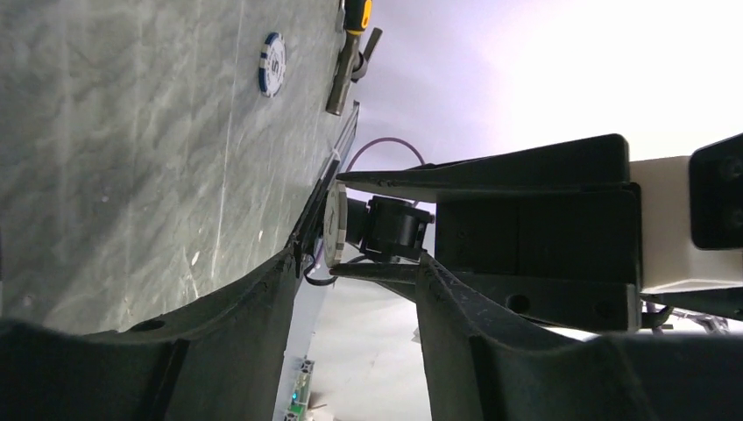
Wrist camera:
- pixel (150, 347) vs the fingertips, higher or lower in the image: Lower
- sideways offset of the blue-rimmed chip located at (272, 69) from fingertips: Left 5.8 centimeters
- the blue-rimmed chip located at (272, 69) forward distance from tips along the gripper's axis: 14.0 centimeters
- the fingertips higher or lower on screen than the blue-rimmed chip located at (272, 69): Lower
